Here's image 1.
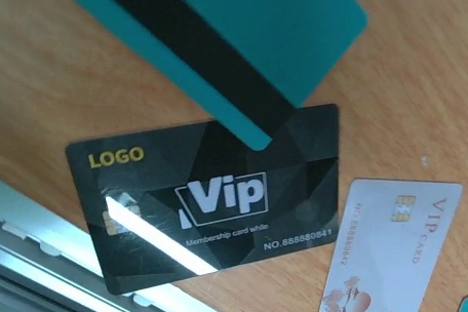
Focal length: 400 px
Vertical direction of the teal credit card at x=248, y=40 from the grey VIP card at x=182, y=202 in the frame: up
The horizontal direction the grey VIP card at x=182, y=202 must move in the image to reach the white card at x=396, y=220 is right.
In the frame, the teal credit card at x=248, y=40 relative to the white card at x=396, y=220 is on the left.
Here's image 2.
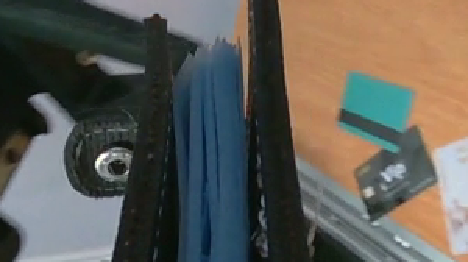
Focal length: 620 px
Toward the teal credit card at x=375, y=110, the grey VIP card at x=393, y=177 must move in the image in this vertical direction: up.
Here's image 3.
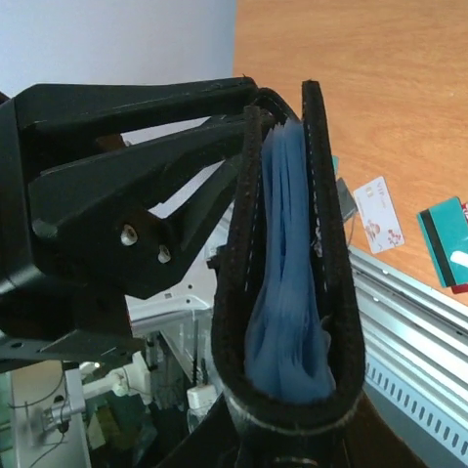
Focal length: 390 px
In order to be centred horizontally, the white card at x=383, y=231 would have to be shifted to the left.
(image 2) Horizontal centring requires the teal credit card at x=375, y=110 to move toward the left.
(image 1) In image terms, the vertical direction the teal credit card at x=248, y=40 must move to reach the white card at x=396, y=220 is down.
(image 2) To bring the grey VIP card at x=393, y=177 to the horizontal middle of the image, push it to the left.
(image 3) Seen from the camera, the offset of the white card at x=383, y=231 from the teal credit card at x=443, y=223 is 4.7 centimetres to the left, 0.7 centimetres down and 6.7 centimetres forward.
